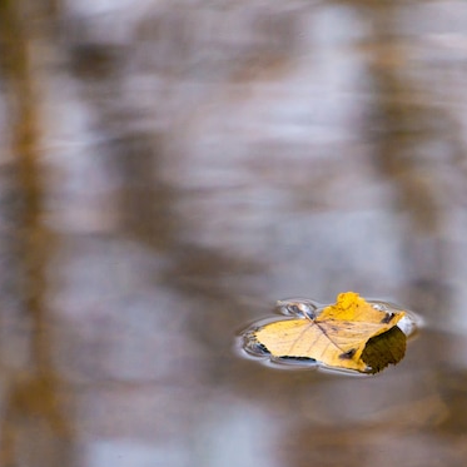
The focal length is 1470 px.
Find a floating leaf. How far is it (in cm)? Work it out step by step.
Location: (334, 334)
Opposite edges: (242, 337), (415, 331)
Size in pixels = √((415 − 242)² + (337 − 331)²) = 173 px
Actual size ≈ 6.0 cm
Depth = focal length × actual size ÷ size in pixels = 1470 × 6.0 ÷ 173 = 51.0 cm
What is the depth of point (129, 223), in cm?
60.6
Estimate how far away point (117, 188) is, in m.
0.638
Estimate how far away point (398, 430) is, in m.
0.468
